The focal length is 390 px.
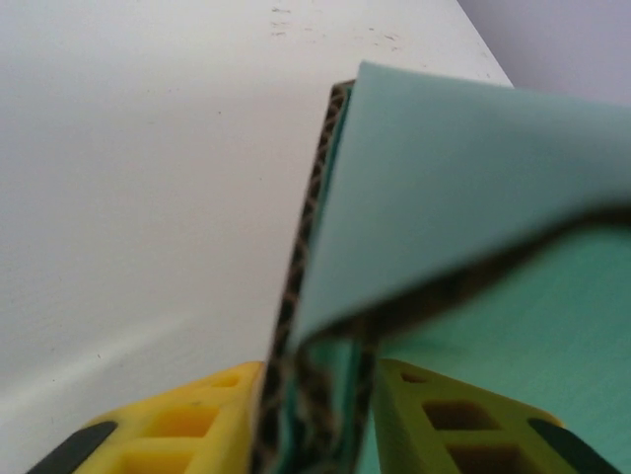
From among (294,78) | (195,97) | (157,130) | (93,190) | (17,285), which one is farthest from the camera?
(294,78)

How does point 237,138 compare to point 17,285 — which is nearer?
point 17,285

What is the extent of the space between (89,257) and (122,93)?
10.8cm

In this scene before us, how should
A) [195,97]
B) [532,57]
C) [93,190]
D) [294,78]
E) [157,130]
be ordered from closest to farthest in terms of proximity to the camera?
[93,190]
[157,130]
[195,97]
[294,78]
[532,57]

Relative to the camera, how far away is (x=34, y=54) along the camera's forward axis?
216 millimetres

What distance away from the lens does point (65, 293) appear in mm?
180

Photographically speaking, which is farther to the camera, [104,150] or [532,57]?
[532,57]

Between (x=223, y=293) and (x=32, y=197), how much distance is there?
10.6 cm

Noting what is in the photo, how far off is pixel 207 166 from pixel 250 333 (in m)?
0.108

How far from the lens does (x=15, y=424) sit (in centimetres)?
15.4

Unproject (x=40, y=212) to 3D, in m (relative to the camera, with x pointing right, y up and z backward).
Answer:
(-0.133, 0.012, -0.188)

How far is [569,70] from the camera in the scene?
559 mm

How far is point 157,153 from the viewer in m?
0.232

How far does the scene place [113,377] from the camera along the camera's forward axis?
0.177 metres

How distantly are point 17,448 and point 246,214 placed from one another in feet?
0.513

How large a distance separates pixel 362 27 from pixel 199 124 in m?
0.249

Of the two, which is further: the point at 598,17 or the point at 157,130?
the point at 598,17

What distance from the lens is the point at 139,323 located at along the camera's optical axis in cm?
19.1

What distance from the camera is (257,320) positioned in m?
0.224

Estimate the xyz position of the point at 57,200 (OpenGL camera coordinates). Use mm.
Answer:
(-129, 18, -194)

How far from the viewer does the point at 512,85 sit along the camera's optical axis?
570 millimetres

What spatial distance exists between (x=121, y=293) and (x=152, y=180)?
6.9cm

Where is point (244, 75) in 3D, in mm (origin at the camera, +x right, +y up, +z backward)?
(-52, 123, -294)
